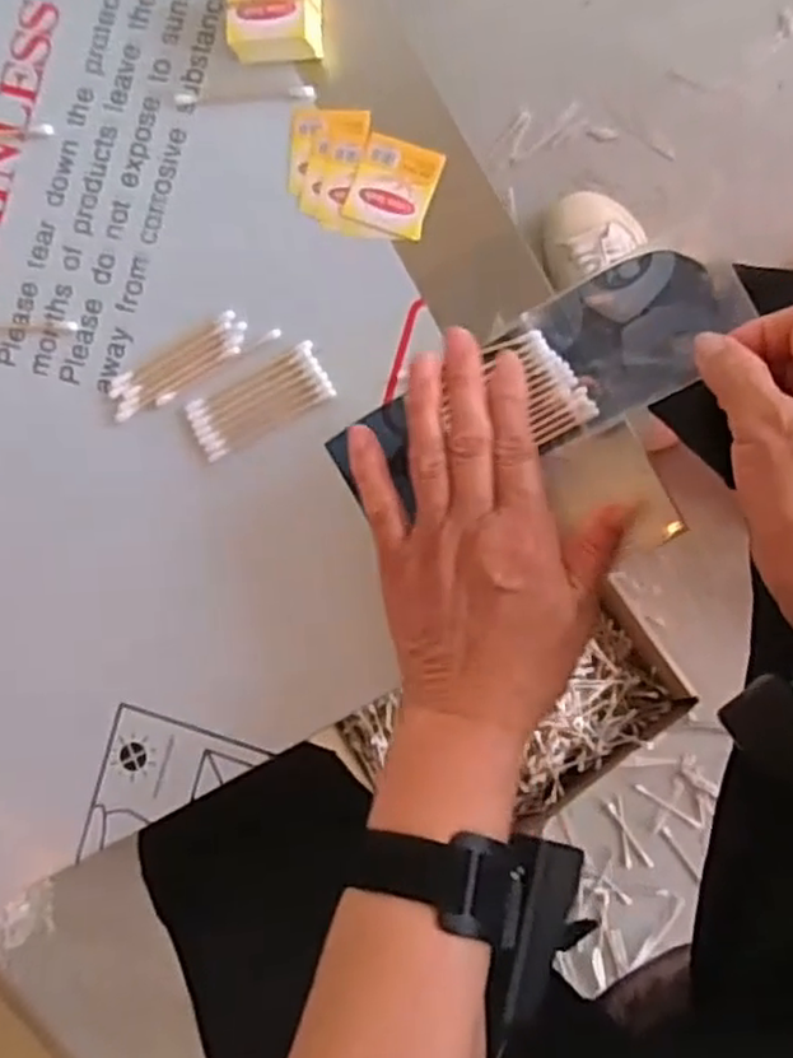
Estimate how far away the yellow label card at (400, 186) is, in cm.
42.7
